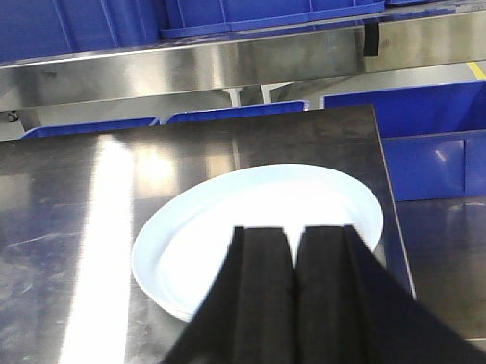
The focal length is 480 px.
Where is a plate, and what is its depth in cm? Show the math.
Pixel: (180, 247)
Opposite edges: (134, 274), (366, 186)
Apparent span = √((366 - 134)² + (274 - 186)²) = 248 px
Real span ≈ 18.1 cm
Distance = focal length × real span / apparent span = 480 × 18.1 / 248 = 35.0 cm
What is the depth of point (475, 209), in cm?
109.8
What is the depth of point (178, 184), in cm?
47.5
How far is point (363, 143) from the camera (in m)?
0.505
